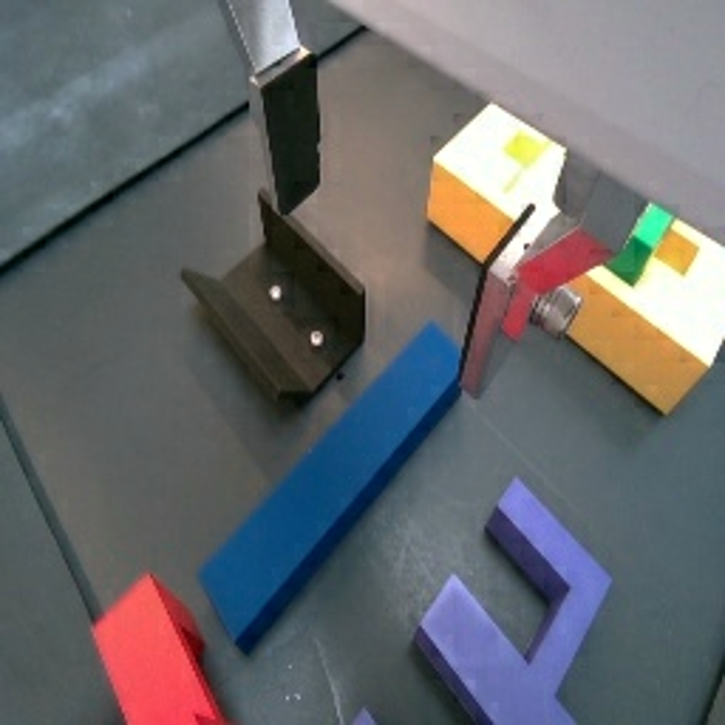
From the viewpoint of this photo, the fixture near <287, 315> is 36.4 centimetres away.
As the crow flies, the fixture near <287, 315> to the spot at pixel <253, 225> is 9.6 centimetres.
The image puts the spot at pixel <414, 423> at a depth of 28.8 centimetres.
